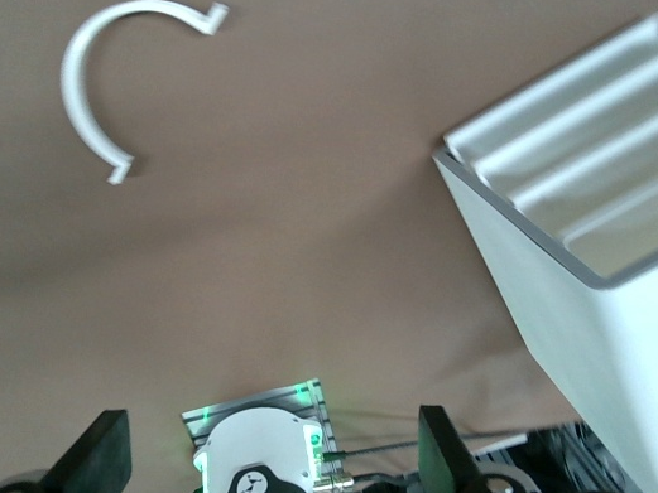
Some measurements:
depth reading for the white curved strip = 42.2 cm
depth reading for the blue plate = no blue plate in view
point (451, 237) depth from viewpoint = 60.5 cm
